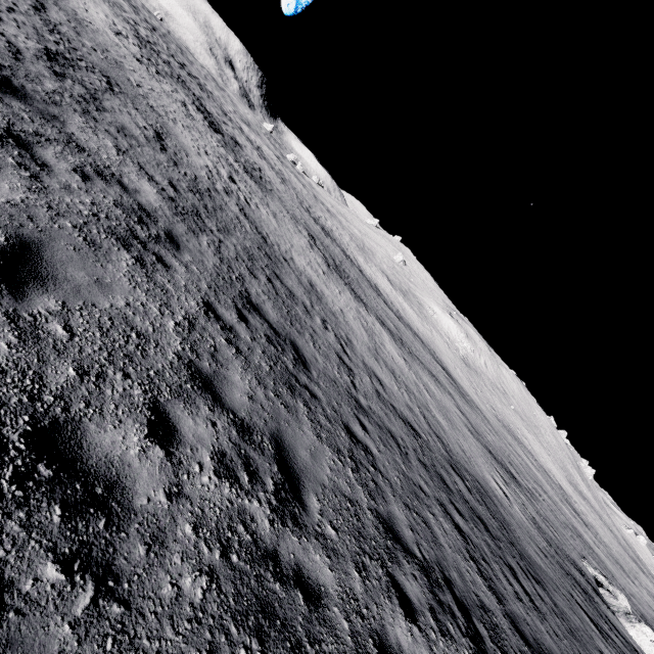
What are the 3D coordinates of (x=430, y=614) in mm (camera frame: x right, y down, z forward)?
(1533, 4251, 4832)

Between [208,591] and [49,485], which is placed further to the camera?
[208,591]

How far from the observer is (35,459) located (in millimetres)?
2443

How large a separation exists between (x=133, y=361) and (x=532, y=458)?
55.8 meters

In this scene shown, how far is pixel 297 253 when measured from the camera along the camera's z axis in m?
18.4

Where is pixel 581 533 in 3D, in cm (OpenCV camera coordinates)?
(2622, 2128, 3362)

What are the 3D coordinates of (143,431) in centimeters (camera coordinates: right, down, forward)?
(-188, 107, 335)

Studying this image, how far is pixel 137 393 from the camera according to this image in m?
3.63

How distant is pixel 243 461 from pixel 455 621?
174 inches

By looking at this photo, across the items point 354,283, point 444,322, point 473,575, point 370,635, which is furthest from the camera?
point 444,322

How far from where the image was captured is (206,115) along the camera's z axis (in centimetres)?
2853

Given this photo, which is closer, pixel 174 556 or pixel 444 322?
pixel 174 556

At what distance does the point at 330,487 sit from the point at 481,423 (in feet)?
101

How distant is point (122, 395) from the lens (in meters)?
3.46

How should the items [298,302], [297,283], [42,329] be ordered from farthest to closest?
[297,283]
[298,302]
[42,329]

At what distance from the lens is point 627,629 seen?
663 inches

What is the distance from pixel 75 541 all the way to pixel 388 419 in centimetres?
951

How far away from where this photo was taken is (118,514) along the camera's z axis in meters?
2.60

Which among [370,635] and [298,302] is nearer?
[370,635]

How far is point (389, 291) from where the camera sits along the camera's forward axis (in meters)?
51.2

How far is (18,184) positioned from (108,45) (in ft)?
62.9

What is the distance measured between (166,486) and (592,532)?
58093 millimetres

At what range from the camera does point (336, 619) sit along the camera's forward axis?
3.49m
